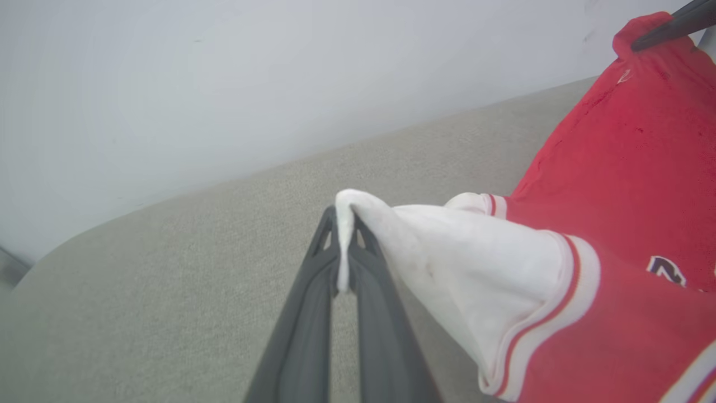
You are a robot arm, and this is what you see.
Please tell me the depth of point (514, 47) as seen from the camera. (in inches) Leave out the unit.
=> 23
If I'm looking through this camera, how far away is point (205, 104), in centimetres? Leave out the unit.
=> 48
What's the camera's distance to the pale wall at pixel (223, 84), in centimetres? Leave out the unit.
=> 47
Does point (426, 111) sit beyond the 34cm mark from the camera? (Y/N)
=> Y
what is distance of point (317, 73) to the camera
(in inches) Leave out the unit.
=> 20
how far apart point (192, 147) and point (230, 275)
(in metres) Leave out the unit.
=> 0.37
